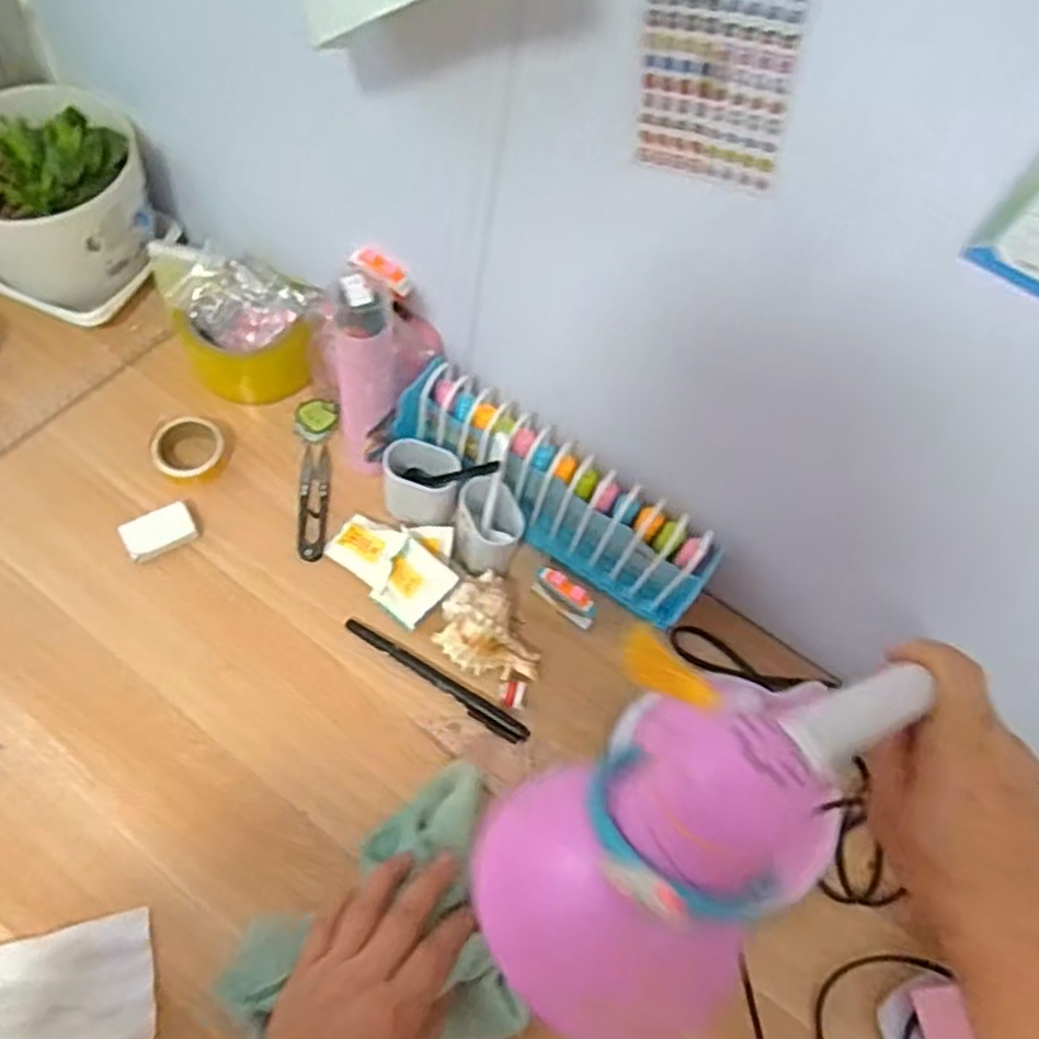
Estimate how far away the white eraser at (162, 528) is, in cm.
56.8
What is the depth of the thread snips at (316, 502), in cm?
59.3
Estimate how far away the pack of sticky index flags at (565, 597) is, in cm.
55.1
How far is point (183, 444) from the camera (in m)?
0.584
